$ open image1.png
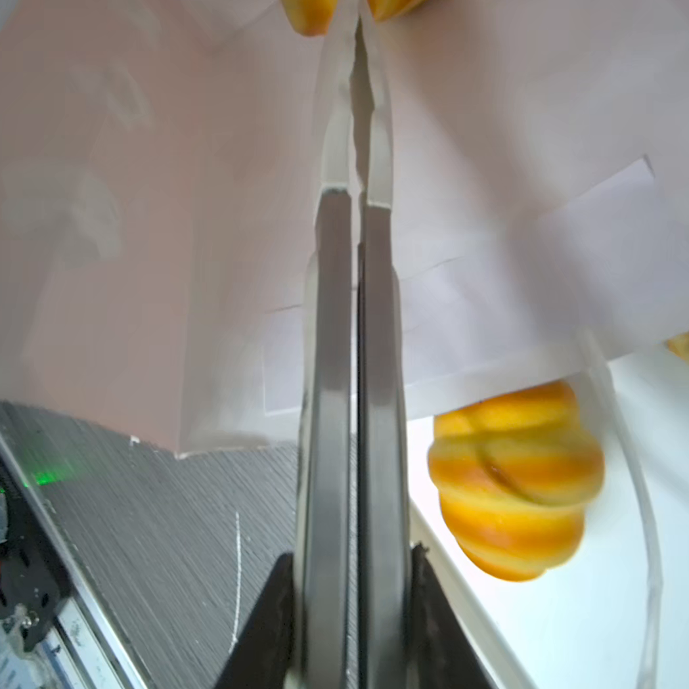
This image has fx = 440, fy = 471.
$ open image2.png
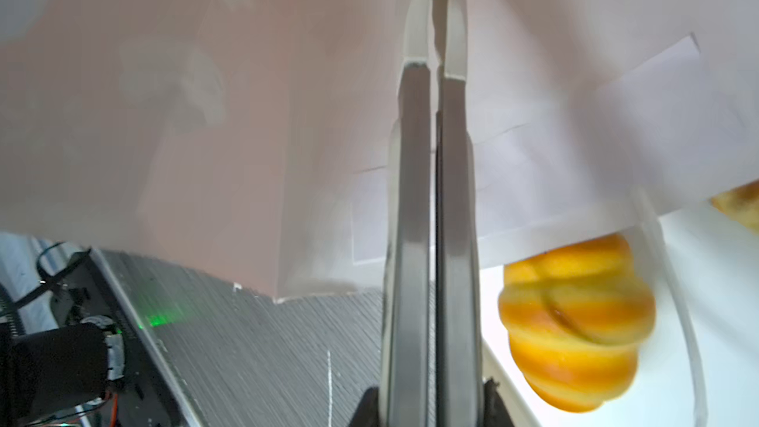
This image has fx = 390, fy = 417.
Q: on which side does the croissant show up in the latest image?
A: right
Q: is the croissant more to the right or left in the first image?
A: right
